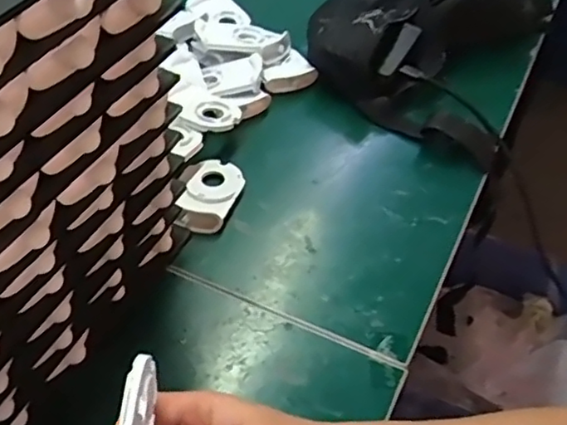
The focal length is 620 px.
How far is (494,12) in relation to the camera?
0.764m

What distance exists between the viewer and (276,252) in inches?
20.43

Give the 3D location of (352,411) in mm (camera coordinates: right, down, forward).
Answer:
(45, 134, 419)

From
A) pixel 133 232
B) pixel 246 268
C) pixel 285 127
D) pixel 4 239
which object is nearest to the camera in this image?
pixel 4 239

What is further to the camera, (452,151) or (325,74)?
(325,74)

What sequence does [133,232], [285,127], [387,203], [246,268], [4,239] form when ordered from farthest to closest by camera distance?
[285,127] → [387,203] → [246,268] → [133,232] → [4,239]

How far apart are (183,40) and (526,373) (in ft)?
2.842

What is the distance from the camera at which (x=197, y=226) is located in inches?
20.62

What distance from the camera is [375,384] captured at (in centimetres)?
43.6

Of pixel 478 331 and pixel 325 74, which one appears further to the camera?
pixel 478 331

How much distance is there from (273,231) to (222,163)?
0.297 ft

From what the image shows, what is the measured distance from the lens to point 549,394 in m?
1.185

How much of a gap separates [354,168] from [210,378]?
0.265m

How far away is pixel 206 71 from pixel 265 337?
0.338 meters

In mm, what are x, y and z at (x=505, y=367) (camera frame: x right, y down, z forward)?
(399, 284, 1181)

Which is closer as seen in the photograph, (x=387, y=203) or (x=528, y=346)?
(x=387, y=203)

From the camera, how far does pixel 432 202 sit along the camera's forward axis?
0.575 metres

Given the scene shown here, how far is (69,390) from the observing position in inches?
16.27

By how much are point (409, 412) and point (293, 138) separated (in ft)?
2.159

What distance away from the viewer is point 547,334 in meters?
1.415

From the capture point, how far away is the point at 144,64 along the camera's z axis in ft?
1.166

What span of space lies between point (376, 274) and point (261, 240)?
0.320 feet

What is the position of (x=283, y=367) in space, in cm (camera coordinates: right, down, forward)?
(-0.1, 11.1, 43.9)
